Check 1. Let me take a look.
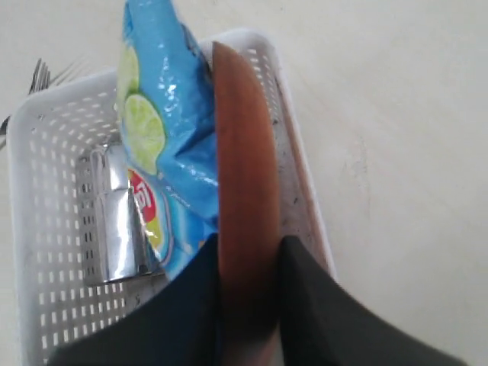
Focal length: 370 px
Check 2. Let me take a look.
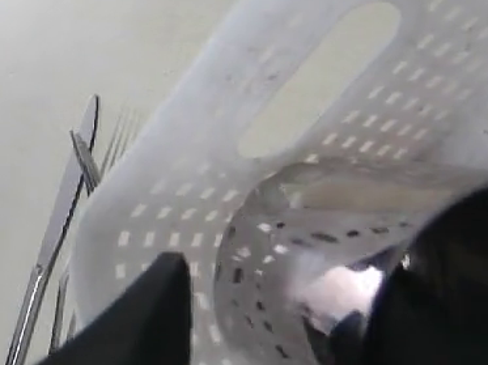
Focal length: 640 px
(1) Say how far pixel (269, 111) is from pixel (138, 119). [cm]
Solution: 9.0
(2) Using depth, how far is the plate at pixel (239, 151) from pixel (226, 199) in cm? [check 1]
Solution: 1.2
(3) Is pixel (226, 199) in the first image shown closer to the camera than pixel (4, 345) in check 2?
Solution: yes
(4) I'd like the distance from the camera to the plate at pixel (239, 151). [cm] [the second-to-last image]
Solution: 9.4
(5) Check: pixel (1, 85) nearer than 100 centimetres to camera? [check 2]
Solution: yes
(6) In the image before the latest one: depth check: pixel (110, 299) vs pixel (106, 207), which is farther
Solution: pixel (110, 299)
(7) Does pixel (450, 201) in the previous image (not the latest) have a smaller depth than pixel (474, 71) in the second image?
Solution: no
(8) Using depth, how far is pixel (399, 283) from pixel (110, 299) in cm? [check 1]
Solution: 17.8
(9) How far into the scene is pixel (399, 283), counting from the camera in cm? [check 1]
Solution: 22.3
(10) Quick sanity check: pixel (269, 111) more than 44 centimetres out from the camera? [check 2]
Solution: no
